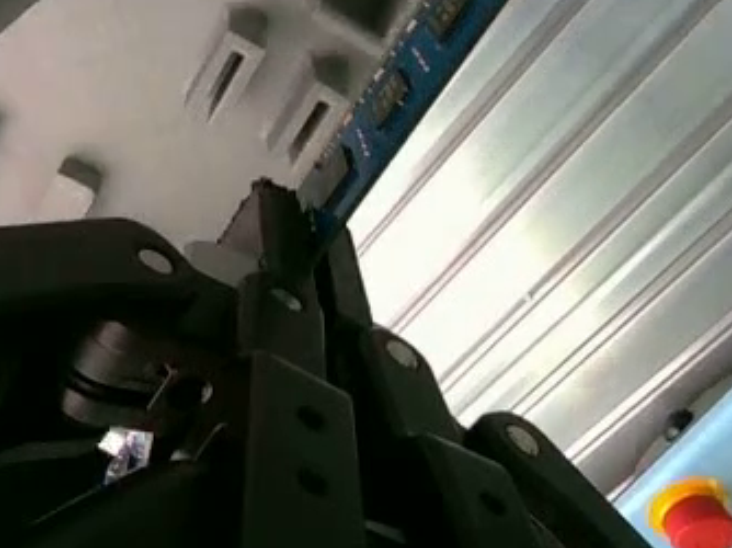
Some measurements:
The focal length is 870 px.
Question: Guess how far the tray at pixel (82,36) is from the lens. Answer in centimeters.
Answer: 31.8 cm from the camera.

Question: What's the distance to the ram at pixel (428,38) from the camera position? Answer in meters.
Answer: Looks like 0.156 m.

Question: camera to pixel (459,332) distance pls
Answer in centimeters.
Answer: That's 40.7 cm.

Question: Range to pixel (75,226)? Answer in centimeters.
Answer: That's 11.0 cm.

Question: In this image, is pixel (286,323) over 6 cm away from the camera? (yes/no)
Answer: yes

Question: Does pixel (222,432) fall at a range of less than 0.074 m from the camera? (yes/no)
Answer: no

